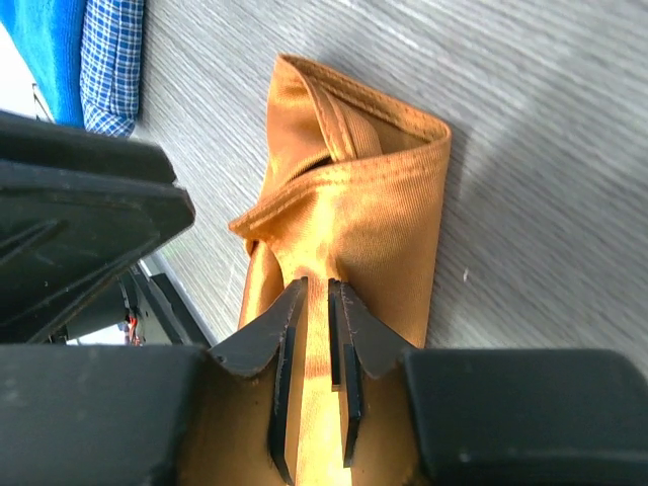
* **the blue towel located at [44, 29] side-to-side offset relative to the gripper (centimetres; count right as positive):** -18.0
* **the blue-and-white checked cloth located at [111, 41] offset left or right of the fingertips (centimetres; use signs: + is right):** -12.6
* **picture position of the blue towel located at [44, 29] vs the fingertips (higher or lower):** higher
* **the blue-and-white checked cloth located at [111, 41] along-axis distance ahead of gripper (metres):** 0.161
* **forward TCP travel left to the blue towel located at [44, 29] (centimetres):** 18.6
